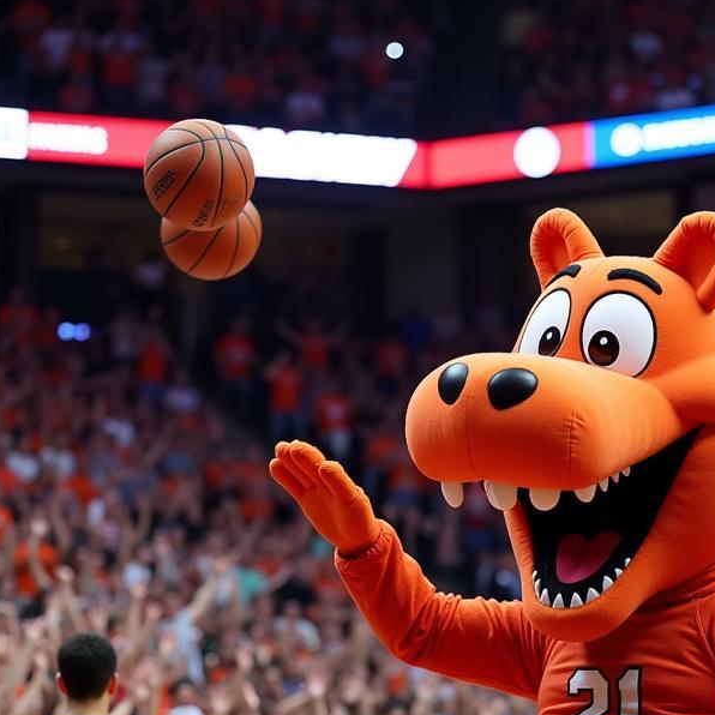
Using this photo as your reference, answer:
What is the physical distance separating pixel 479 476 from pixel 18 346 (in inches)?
647

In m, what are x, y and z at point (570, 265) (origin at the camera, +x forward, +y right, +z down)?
(5.13, 0.57, -0.24)

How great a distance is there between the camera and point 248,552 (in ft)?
60.2

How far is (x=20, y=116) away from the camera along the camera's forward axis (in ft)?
67.8

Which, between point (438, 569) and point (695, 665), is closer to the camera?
point (695, 665)

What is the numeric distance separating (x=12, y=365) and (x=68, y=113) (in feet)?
9.64

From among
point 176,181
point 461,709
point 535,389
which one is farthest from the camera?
point 461,709

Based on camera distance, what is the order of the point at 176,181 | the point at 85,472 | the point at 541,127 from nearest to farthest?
1. the point at 176,181
2. the point at 85,472
3. the point at 541,127

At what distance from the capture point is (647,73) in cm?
2254

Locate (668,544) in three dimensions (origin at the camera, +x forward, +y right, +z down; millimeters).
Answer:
(4620, 755, 452)

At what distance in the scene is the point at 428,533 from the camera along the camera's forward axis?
68.4 feet

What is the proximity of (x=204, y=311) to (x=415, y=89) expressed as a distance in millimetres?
3890

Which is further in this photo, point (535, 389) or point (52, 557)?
point (52, 557)

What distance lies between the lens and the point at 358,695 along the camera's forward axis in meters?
13.8

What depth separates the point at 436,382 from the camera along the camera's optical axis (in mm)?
4512

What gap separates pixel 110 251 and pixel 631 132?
7815mm

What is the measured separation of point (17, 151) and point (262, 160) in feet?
8.71

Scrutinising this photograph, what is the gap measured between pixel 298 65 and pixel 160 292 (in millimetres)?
3190

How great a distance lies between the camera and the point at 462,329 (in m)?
23.8

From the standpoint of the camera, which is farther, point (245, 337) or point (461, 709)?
point (245, 337)

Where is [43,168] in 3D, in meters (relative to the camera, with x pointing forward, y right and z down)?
(21.07, -3.41, -2.05)

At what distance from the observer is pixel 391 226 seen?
24899 millimetres

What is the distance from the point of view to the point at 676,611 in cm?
472
